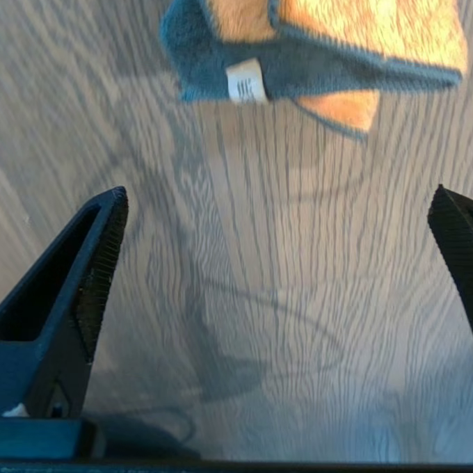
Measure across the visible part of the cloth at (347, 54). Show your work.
Physical size ≈ 13.1 cm
Opposite edges: (168, 54), (467, 54)
Size in the image = 467 - 168 = 299 px
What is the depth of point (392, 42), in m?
0.17
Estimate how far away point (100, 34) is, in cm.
22.1
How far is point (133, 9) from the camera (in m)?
0.21
